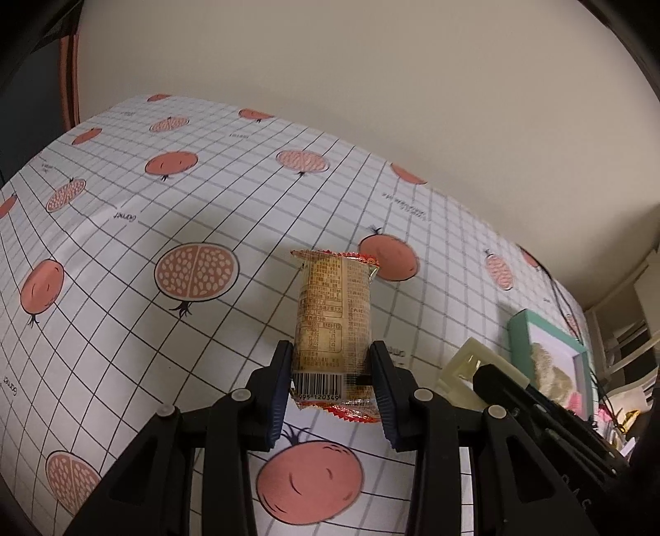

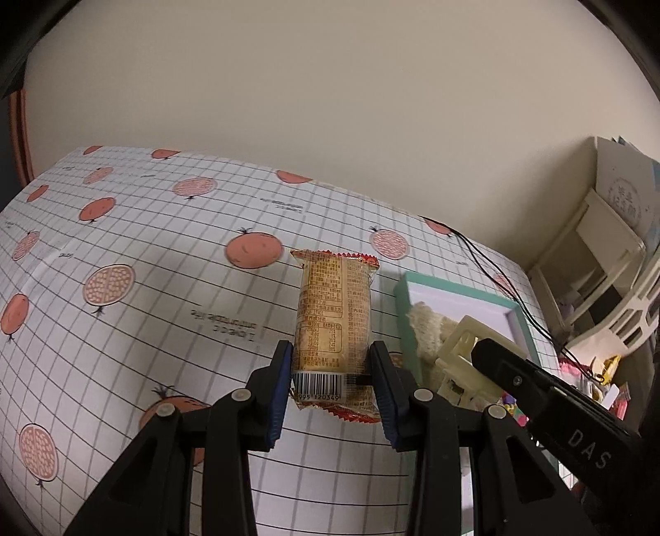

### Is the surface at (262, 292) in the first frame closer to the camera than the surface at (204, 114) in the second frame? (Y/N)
Y

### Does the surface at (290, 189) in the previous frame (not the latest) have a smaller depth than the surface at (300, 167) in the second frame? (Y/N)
Y

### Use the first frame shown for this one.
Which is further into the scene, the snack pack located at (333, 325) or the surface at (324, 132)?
surface at (324, 132)

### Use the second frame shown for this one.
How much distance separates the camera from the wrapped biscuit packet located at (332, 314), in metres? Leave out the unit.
0.120

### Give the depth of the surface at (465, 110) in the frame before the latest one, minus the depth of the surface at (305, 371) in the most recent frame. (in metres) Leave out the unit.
0.195

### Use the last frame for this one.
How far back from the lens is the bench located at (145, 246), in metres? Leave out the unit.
0.249

